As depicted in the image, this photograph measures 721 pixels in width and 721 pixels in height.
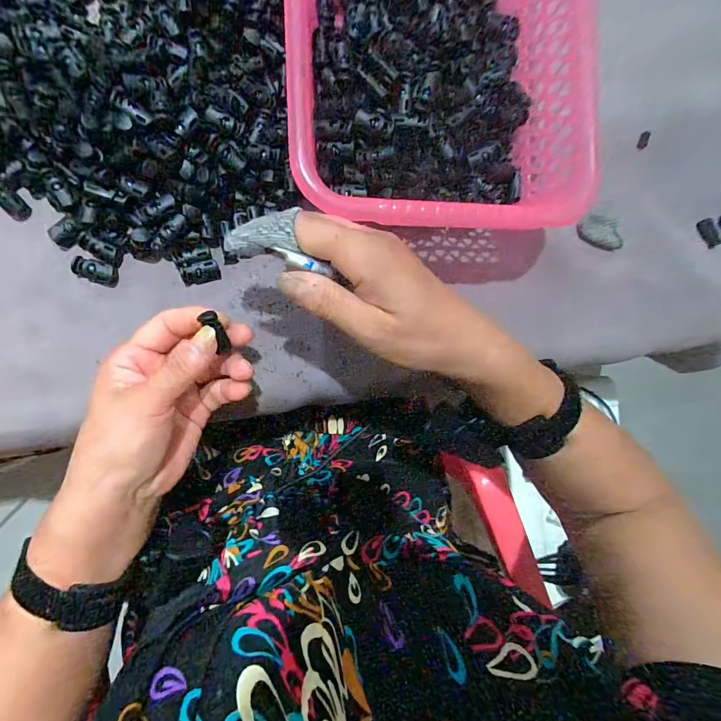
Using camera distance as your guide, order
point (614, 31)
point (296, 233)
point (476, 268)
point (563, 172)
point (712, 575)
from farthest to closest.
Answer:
1. point (614, 31)
2. point (476, 268)
3. point (563, 172)
4. point (712, 575)
5. point (296, 233)

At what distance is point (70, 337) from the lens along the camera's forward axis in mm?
269

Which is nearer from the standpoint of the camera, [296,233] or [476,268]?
[296,233]

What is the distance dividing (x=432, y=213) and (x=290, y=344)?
140 mm

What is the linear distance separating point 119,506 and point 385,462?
0.885ft

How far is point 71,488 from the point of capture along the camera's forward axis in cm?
21.2

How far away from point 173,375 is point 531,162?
1.042 feet

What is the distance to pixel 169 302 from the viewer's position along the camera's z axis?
0.292m

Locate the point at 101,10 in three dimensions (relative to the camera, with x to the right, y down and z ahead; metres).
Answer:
(-0.185, -0.248, 0.273)

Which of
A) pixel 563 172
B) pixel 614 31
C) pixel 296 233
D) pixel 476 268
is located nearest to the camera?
pixel 296 233

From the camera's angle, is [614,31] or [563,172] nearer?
[563,172]

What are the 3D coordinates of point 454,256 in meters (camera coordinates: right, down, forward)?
(0.080, -0.090, 0.344)

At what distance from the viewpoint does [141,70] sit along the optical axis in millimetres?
255

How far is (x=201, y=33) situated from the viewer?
0.277 meters

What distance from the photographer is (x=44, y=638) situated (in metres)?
0.226

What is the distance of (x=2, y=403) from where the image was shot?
25.9 cm

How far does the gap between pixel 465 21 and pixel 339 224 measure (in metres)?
0.240

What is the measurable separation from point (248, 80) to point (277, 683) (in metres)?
0.373

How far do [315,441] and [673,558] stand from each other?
0.310m

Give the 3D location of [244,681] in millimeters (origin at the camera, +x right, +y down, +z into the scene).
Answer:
(-57, 157, 185)

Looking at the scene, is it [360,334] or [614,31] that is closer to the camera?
[360,334]

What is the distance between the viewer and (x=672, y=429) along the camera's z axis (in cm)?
63.3

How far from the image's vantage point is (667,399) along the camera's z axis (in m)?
0.599
